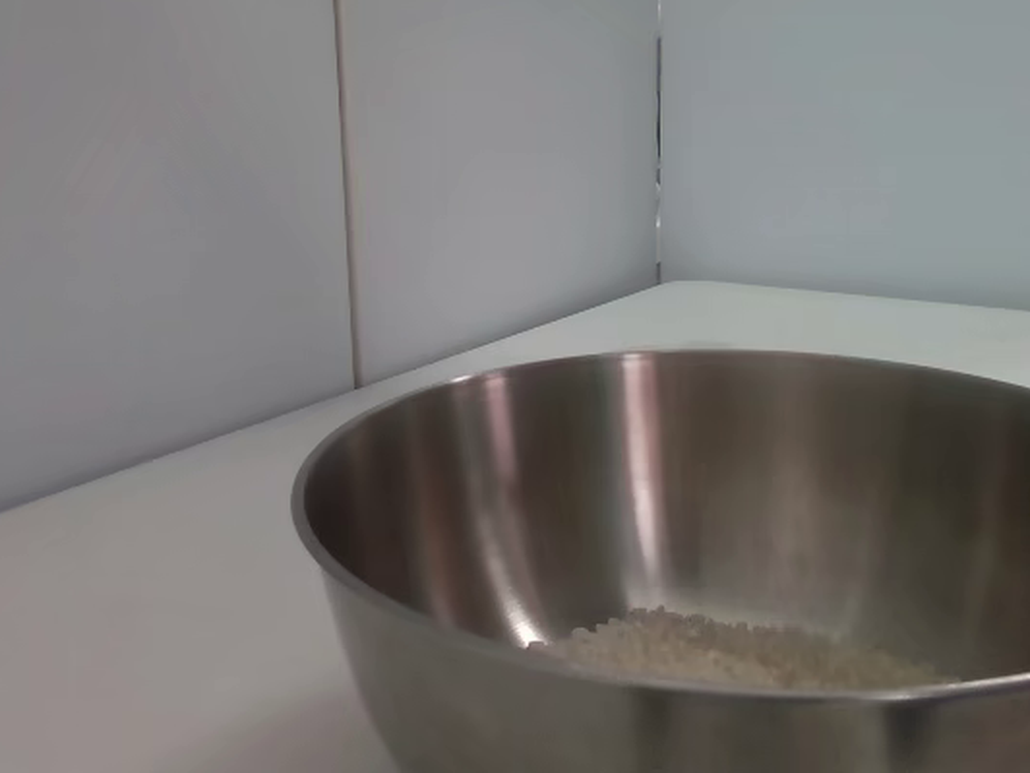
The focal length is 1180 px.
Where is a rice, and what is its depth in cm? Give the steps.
Pixel: (719, 646)
Endpoints: (572, 634), (955, 677)
Apparent span = √((955 − 572)² + (677 − 634)²) = 385 px
Real span ≈ 11.4 cm
Depth = focal length × real span / apparent span = 1180 × 11.4 / 385 = 34.9 cm
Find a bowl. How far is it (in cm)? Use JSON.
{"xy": [719, 483], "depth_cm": 39.3}
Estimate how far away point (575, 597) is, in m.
0.384
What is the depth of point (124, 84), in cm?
55.1
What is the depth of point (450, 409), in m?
0.365
